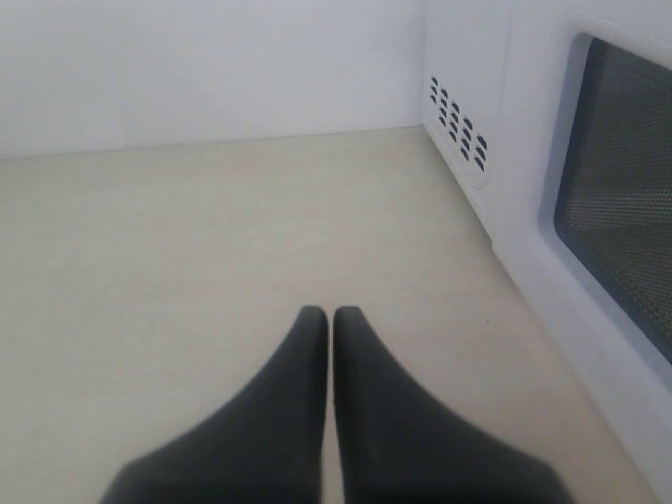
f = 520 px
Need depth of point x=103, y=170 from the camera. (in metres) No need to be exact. Roughly 0.61 metres.
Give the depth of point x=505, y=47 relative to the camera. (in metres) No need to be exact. Roughly 0.37 metres.
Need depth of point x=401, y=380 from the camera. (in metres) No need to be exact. Roughly 0.08 metres.
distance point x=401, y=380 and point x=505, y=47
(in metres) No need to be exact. Roughly 0.35 metres.
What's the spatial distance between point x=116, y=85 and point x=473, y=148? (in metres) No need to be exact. Roughly 0.41 metres.
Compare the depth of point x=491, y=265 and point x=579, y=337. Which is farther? Point x=491, y=265.
